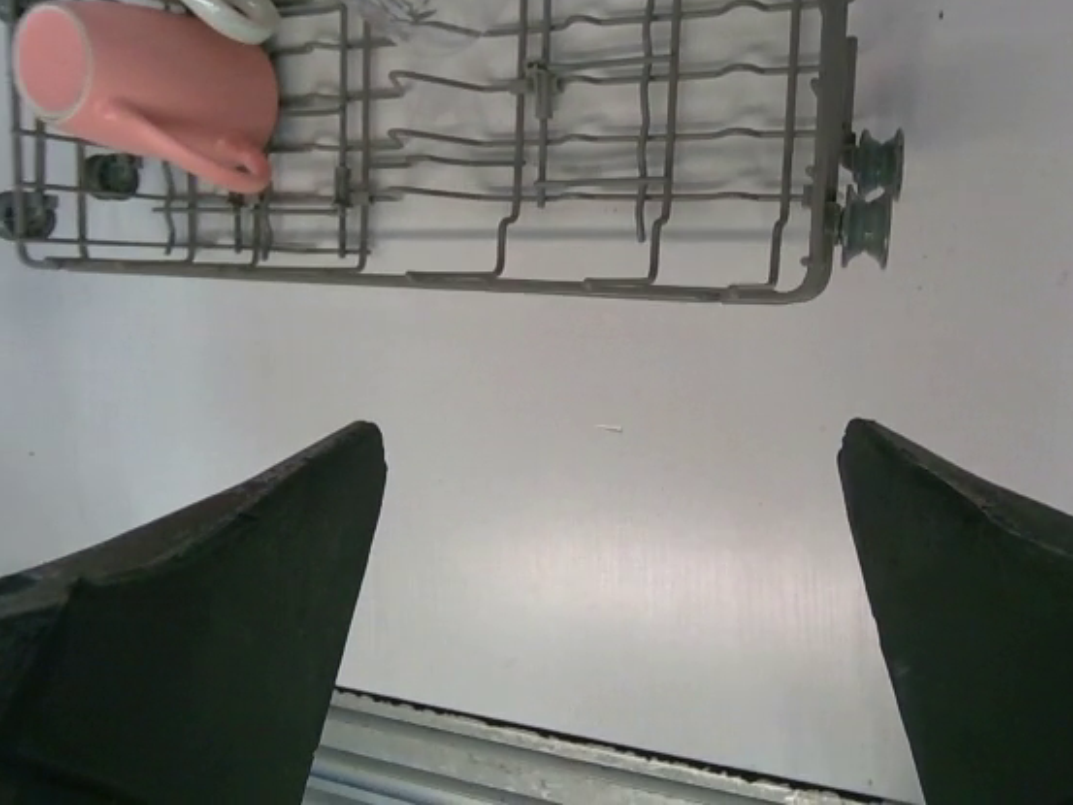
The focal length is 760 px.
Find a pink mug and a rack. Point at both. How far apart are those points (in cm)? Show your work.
Pink mug: pixel (132, 78), depth: about 37.2 cm
Rack: pixel (645, 136), depth: about 37.7 cm
Difference across the image: about 25.6 cm
Depth difference = 37.7 - 37.2 = 0.5 cm
Distance = sqrt(difference across the image^2 + depth difference^2) = sqrt(25.6^2 + 0.5^2) = 25.6 cm
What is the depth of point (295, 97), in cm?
45.0
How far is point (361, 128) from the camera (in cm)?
43.6
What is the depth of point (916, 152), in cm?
33.7
